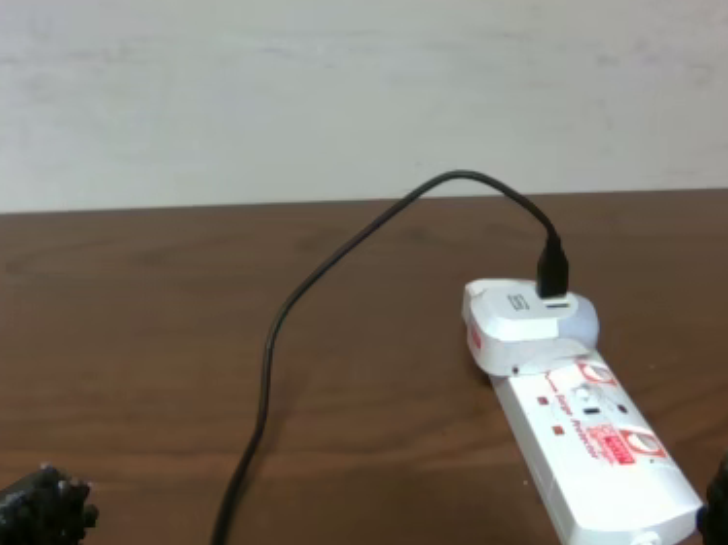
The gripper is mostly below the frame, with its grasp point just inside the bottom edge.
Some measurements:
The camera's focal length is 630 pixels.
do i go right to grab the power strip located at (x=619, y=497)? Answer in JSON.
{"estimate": true}
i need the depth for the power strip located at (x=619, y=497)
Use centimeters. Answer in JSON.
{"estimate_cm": 27.8}
